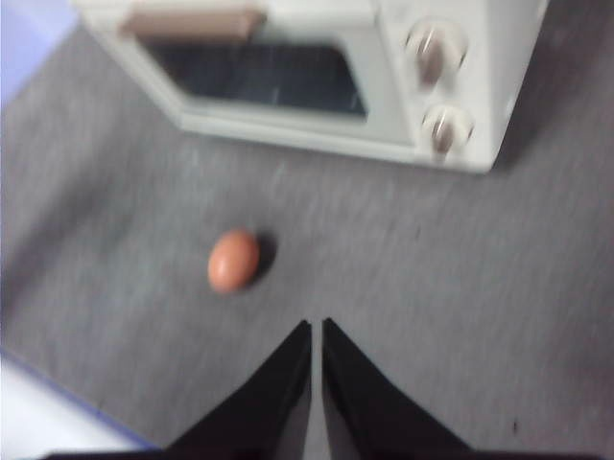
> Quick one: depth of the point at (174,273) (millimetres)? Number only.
445
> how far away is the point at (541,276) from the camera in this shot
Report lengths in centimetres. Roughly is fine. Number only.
33
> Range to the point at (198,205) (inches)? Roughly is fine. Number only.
19
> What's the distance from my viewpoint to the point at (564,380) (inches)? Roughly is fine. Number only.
11
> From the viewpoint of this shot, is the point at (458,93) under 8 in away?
no
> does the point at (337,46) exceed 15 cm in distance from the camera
yes
